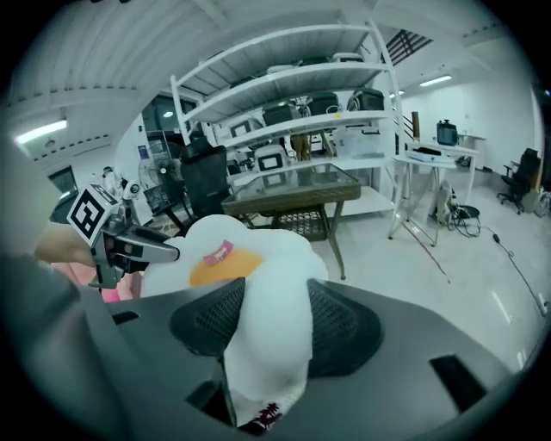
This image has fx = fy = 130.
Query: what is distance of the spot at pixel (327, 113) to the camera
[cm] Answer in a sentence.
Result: Seen from the camera, the spot at pixel (327, 113) lies at a depth of 89.0 centimeters.
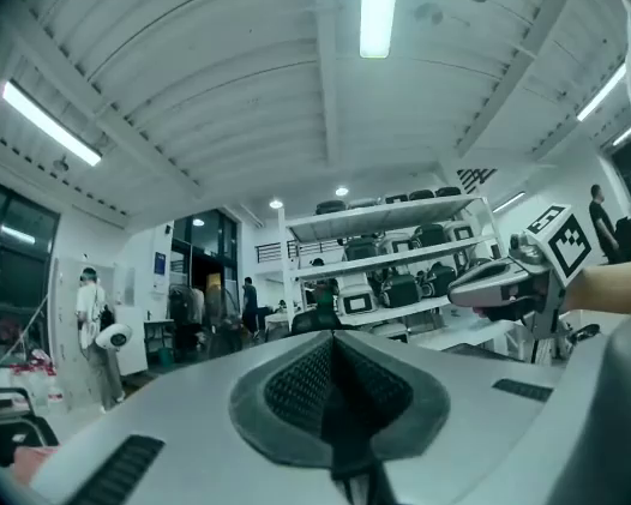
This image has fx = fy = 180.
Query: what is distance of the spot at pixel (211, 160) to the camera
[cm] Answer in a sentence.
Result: Seen from the camera, the spot at pixel (211, 160) lies at a depth of 188.8 centimeters.
